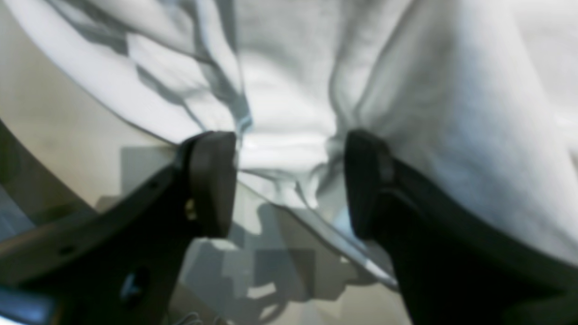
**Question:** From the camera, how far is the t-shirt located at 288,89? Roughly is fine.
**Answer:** 11 cm

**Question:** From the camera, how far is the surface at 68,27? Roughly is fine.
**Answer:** 12 cm

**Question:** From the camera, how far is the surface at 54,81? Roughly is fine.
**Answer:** 14 cm

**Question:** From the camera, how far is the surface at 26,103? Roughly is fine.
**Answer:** 15 cm

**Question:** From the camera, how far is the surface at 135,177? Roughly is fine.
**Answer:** 14 cm

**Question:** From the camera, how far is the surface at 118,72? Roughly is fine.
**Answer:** 12 cm

